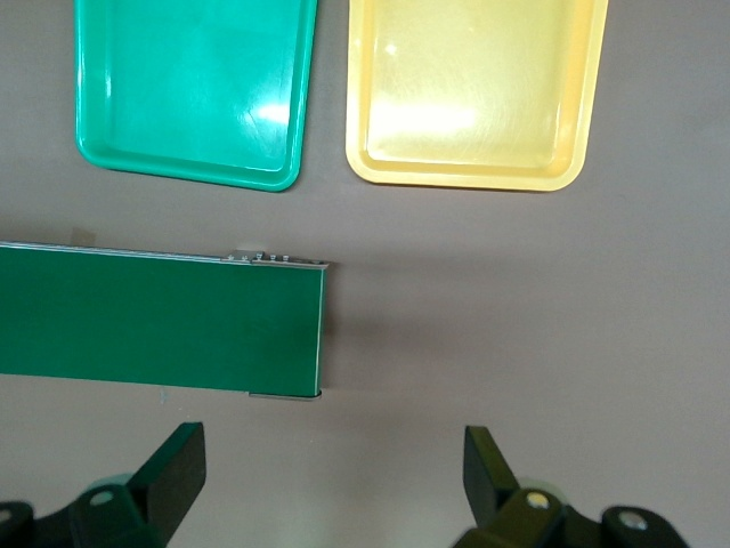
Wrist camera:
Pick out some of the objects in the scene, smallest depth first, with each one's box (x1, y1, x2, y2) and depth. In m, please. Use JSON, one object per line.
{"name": "green plastic tray", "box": [0, 242, 326, 397], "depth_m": 0.488}
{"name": "yellow plastic tray", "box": [347, 0, 608, 191], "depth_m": 0.495}
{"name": "green plastic tray", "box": [75, 0, 317, 191], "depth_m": 0.499}

